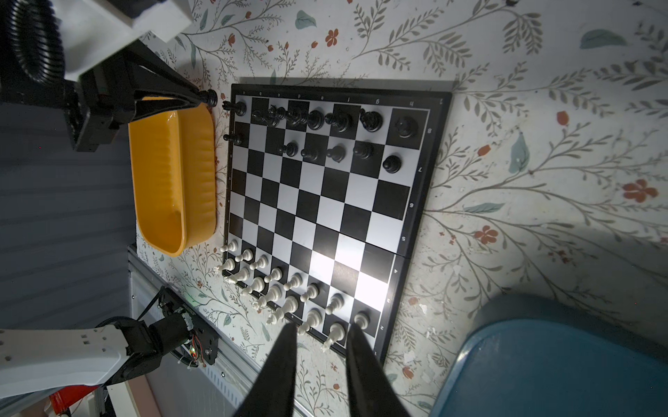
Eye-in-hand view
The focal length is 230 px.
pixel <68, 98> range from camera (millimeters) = 172
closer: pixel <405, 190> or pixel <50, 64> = pixel <50, 64>
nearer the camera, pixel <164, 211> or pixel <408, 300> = pixel <408, 300>
